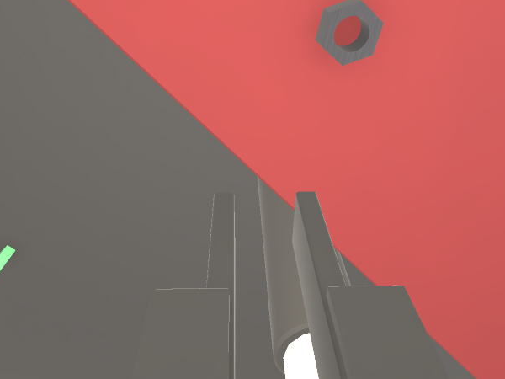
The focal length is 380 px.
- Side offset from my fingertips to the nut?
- Something like 6.7 cm right.
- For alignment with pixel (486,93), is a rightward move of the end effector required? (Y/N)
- Y
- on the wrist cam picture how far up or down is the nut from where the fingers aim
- Moving 2.6 cm up aligns it.
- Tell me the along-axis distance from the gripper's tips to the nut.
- Something like 13.3 cm.
